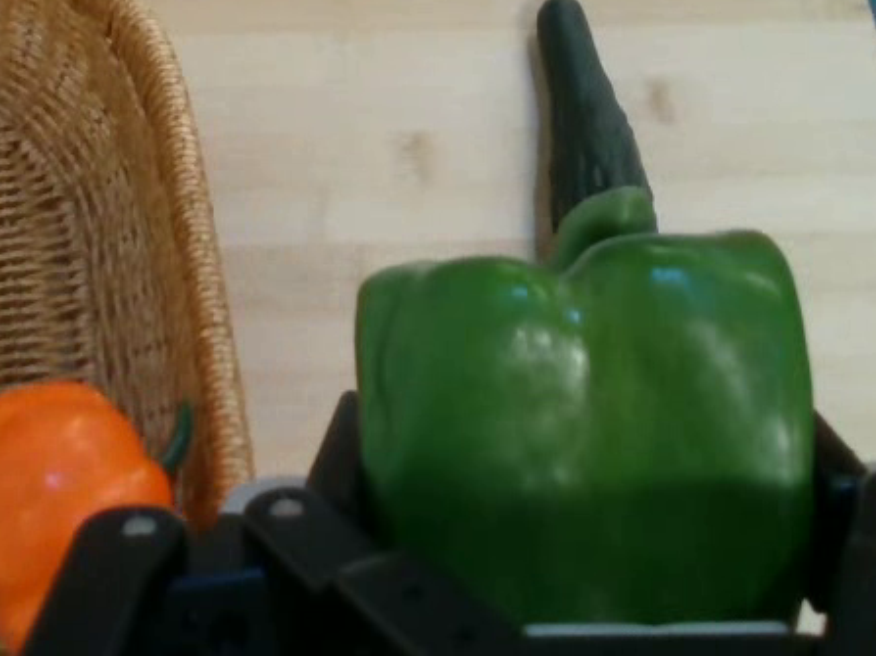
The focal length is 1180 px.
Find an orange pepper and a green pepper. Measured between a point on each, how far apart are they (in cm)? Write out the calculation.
Orange pepper: at (46, 457), depth ~ 30.1 cm
Green pepper: at (588, 418), depth ~ 14.4 cm
Gap in the image plane ~ 11.0 cm
Depth gap = 30.1 - 14.4 = 15.7 cm
Total distance = sqrt(gap in the image plane**2 + depth gap**2) = sqrt(11.0**2 + 15.7**2) = 19.2 cm
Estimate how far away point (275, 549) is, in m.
0.12
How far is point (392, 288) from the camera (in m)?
0.16
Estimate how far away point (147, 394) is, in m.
0.38
